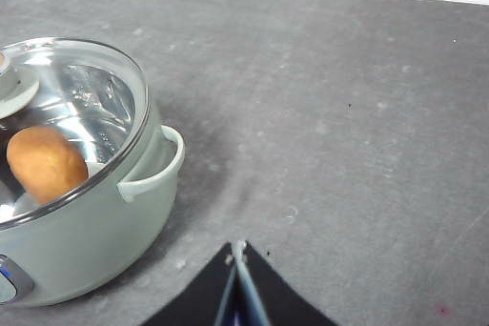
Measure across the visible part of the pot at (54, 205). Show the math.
True size ≈ 25.8 cm
Edge pixels: (54, 38), (54, 302)
Apparent size = 302 - 38 = 264 px
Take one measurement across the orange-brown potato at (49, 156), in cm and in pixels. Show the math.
True size ≈ 5.5 cm
Edge pixels: (17, 178), (70, 143)
Apparent size = sqrt((70 - 17)^2 + (178 - 143)^2) = 64 px
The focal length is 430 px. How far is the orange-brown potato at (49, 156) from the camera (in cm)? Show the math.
Distance = focal length * true size / apparent size = 430 * 5.5 / 64 = 37.0 cm
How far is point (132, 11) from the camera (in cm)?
75.8
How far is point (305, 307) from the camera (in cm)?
9.0
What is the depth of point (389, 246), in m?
0.414
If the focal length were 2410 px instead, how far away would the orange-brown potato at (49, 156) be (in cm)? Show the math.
Distance = focal length * true size / apparent size = 2410 * 5.5 / 64 = 207.1 cm
